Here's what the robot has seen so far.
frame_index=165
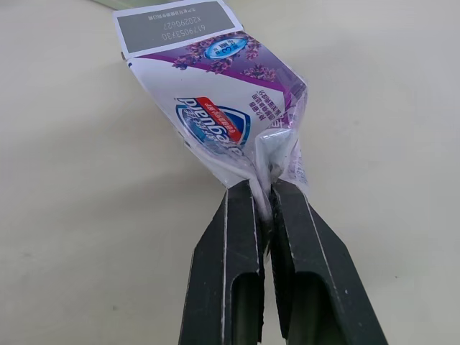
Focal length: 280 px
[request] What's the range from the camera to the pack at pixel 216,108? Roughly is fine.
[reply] 127 millimetres
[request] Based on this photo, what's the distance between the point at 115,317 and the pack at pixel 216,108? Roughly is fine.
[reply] 100 millimetres
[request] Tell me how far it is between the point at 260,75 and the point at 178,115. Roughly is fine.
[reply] 45 millimetres
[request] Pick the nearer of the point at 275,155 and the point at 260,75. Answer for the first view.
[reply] the point at 275,155
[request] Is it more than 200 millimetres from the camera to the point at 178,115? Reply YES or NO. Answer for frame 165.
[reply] NO
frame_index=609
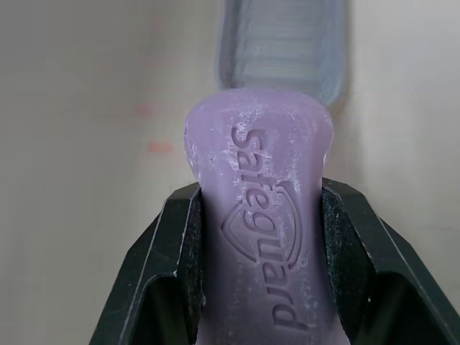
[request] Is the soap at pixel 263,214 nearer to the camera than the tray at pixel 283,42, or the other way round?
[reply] the soap
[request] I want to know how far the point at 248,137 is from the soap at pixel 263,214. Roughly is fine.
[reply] 23 millimetres
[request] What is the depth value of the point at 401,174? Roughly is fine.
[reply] 116 millimetres
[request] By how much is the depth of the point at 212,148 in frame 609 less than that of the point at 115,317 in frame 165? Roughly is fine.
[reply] 31 millimetres
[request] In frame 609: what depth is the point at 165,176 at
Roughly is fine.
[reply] 104 millimetres
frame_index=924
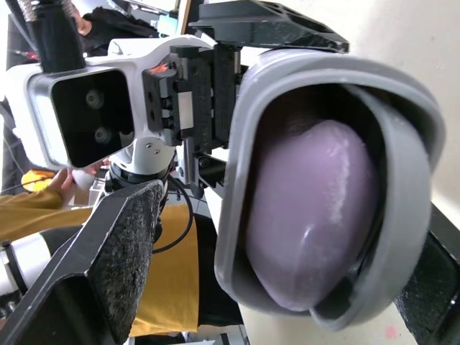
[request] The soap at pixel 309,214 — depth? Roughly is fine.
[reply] 56 millimetres
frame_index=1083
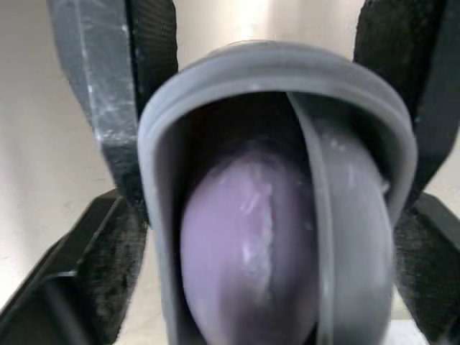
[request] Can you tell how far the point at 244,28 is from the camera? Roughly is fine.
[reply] 107 millimetres
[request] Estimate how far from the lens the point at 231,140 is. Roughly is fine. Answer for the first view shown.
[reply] 116 millimetres
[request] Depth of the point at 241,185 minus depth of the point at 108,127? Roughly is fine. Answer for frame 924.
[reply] -73 millimetres
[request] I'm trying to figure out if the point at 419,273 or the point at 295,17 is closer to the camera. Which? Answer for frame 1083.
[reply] the point at 419,273
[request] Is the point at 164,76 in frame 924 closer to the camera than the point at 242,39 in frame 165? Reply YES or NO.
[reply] YES
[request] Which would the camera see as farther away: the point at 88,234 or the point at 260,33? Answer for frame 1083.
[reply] the point at 260,33
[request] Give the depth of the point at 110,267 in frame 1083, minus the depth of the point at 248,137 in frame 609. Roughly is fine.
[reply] -21 millimetres
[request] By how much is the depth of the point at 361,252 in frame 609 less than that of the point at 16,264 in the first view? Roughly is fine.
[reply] 79 millimetres
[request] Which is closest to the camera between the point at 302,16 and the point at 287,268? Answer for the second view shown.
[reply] the point at 287,268
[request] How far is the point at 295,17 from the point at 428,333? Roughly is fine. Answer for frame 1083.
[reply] 110 millimetres
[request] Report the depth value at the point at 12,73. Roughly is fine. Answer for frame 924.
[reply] 116 millimetres
